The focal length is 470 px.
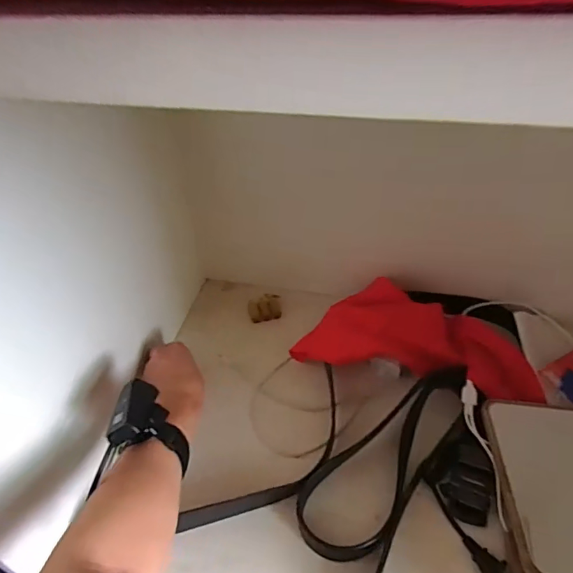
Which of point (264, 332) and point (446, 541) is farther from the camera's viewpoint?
point (264, 332)

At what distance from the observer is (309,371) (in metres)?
0.66

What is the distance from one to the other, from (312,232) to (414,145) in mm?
196

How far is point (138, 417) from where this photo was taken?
433mm

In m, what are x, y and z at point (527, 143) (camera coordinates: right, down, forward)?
(0.325, -0.192, 0.655)

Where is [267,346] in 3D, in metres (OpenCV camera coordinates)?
(-0.028, 0.089, 0.691)

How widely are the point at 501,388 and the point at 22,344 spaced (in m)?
0.54

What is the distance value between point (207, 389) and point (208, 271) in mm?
192

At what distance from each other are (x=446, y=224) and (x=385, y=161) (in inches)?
5.32

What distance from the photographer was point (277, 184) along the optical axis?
705mm

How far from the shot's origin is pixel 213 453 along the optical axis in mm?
539

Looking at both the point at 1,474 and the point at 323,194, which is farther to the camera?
the point at 323,194

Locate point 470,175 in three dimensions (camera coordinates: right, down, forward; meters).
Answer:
(0.268, -0.162, 0.700)

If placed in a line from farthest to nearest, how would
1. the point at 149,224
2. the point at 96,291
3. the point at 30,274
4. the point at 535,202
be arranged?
the point at 535,202
the point at 149,224
the point at 96,291
the point at 30,274

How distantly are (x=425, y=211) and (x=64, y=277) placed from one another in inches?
20.68

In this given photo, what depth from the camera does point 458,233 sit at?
731 mm

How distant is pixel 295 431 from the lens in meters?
0.59

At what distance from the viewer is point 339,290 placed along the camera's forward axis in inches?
31.03

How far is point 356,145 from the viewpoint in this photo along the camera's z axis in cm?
70.3

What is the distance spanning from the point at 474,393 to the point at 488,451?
69 mm

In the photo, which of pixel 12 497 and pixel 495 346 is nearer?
pixel 12 497

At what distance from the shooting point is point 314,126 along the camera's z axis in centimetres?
68.0

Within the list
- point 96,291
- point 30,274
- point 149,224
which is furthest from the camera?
point 149,224
